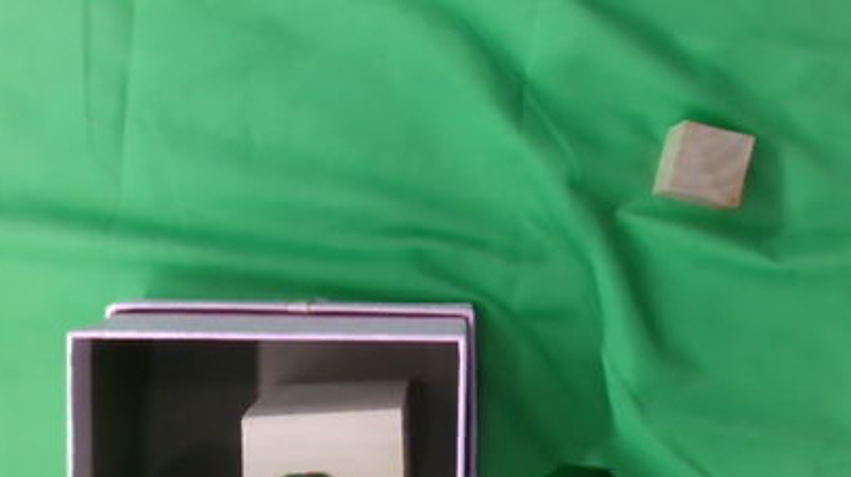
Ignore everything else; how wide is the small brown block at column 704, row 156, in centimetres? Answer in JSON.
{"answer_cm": 3}
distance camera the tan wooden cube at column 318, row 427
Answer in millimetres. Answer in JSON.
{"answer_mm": 359}
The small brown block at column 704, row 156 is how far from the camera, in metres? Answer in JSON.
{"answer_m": 0.40}
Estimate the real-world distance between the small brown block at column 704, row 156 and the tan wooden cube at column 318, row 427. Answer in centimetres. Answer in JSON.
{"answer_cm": 19}
